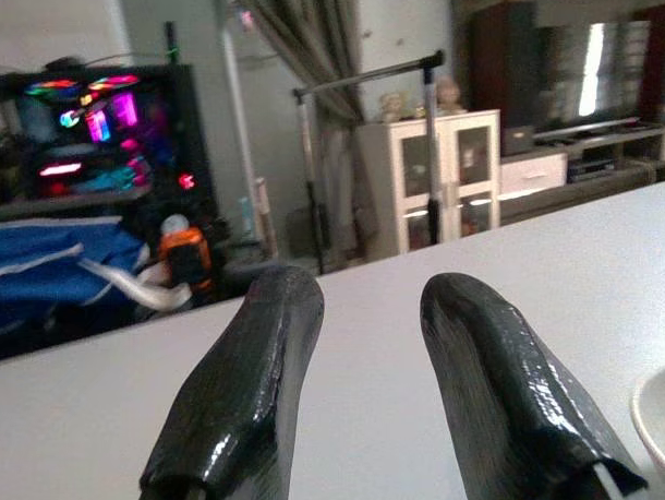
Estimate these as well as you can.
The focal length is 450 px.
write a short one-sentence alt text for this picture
two glossy black gripper fingers reach over a white tabletop in a blurry, lived-in room.

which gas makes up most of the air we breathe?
nitrogen

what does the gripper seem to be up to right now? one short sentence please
it's holding its two fingers open over a white table with nothing between them, so no clear task has started yet.

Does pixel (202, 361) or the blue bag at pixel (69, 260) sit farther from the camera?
The blue bag at pixel (69, 260)

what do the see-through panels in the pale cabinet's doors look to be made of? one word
glass

